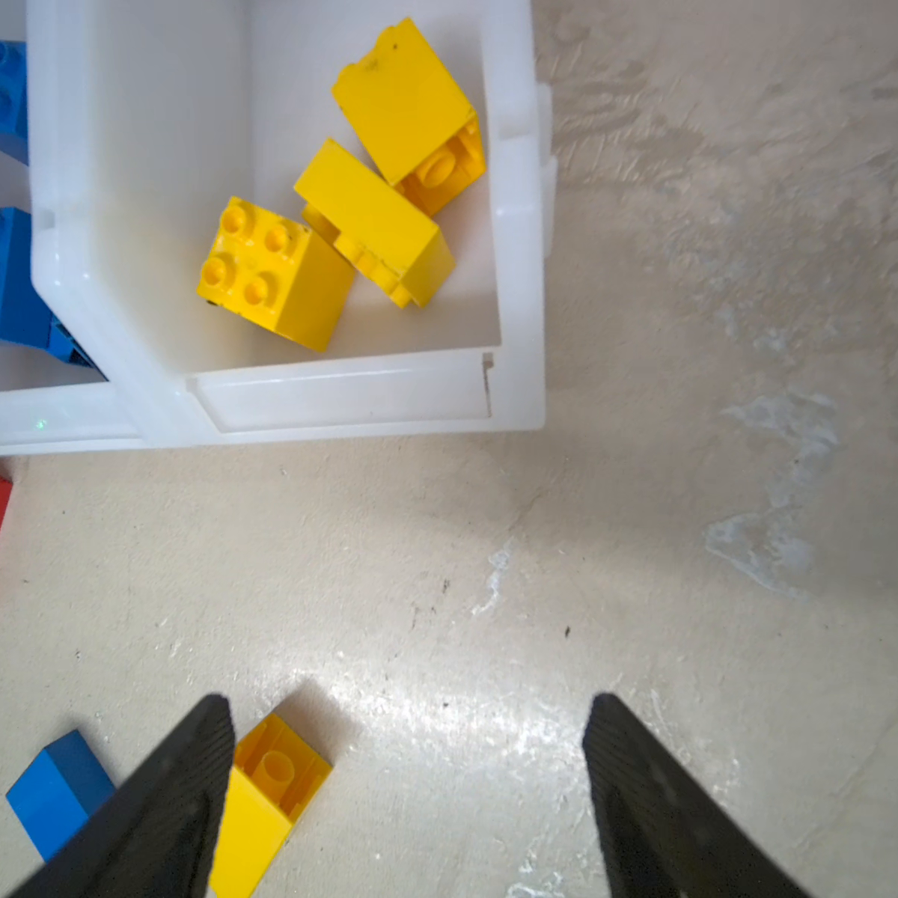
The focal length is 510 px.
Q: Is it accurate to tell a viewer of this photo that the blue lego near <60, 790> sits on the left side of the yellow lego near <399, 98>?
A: yes
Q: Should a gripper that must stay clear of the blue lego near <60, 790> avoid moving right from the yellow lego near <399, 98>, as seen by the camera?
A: no
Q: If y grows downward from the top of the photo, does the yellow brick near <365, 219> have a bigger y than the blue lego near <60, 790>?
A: no
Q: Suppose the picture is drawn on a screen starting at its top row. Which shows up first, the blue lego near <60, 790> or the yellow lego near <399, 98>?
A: the yellow lego
